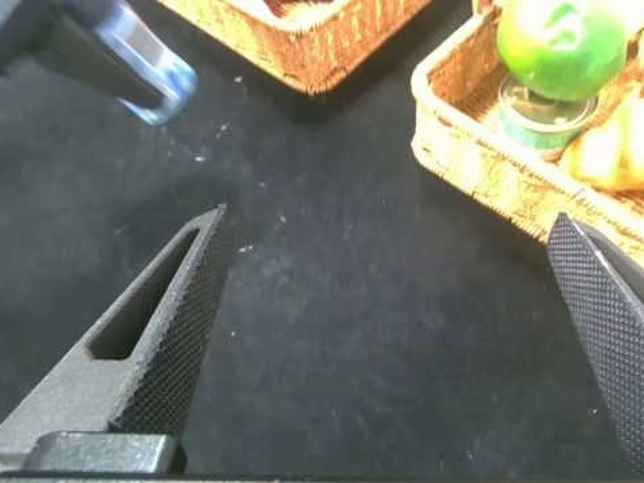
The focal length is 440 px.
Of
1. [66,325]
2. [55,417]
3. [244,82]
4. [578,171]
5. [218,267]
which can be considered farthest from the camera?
[244,82]

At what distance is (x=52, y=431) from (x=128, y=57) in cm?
25.5

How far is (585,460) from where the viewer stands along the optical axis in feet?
0.747

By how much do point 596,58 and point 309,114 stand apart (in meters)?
0.217

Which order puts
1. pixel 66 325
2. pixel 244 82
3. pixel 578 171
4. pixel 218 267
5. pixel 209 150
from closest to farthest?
pixel 218 267 → pixel 578 171 → pixel 66 325 → pixel 209 150 → pixel 244 82

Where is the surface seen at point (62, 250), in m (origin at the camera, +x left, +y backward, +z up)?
(0.203, -0.358, -0.007)

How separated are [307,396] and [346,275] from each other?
0.084 meters

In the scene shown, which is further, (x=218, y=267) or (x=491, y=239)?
(x=491, y=239)

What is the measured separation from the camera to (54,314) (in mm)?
332

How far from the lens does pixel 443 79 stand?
0.308 m

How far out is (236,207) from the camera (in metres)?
0.346

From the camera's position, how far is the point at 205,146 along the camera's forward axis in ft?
1.247

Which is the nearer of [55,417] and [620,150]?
[55,417]

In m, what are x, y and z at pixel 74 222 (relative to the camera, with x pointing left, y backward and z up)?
(0.199, -0.369, 0.016)

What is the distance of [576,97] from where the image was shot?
0.264m

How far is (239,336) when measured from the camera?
0.298 metres

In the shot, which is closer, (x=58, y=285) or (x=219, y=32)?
(x=58, y=285)

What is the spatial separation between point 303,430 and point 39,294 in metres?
0.228

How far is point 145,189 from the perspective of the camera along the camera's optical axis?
14.60 inches

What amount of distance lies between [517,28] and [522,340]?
192 mm

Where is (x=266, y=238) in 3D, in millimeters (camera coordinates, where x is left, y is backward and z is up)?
(41, -329, 2)

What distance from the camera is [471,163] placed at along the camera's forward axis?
287 millimetres

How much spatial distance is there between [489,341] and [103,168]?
34.1cm
